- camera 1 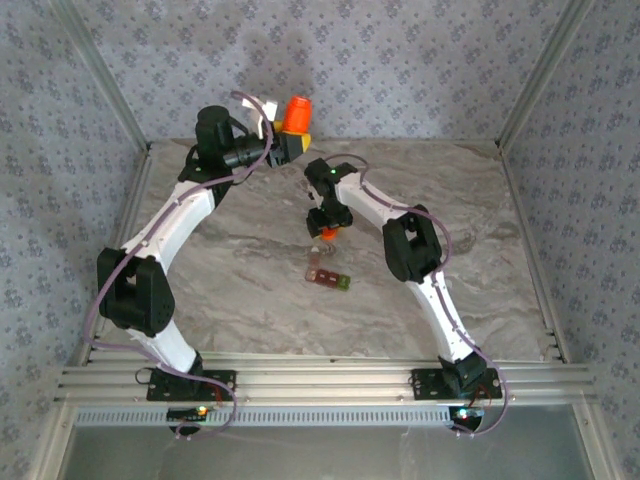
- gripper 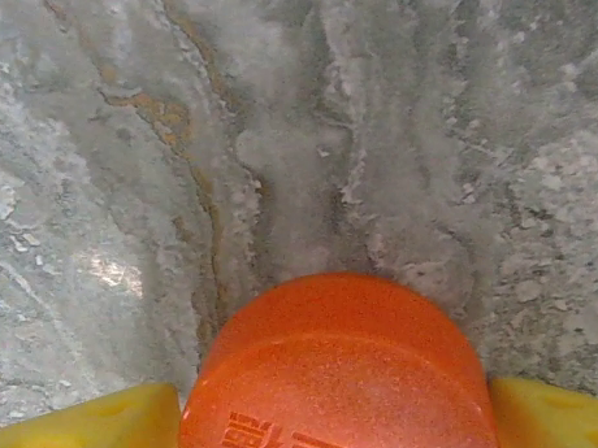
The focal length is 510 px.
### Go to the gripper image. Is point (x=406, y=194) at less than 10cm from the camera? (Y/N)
Y

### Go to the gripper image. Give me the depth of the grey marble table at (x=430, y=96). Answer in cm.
I'd estimate 7.4cm.

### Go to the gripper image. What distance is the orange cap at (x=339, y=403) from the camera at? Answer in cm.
I'd estimate 7.3cm.

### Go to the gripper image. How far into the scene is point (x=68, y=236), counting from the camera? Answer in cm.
It's roughly 9.2cm from the lens.

